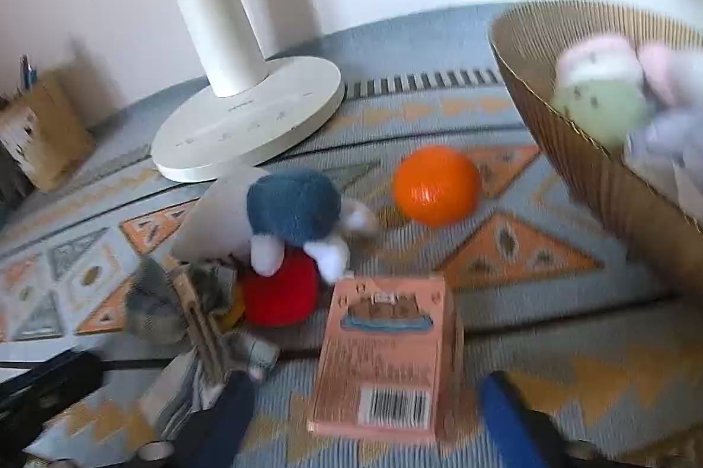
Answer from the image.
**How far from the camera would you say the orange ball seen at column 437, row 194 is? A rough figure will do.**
Along the camera's viewing axis, the orange ball seen at column 437, row 194 is 14 centimeters out.

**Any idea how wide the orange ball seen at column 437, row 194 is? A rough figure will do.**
A gripper closing on the orange ball seen at column 437, row 194 needs an opening of about 4 centimeters.

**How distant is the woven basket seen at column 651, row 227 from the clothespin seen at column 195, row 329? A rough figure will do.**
From the clothespin seen at column 195, row 329 to the woven basket seen at column 651, row 227 it is 16 centimeters.

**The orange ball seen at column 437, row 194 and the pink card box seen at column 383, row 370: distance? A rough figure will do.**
Straight-line distance, the orange ball seen at column 437, row 194 to the pink card box seen at column 383, row 370: 7 centimeters.

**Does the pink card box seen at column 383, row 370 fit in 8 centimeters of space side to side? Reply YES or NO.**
YES.

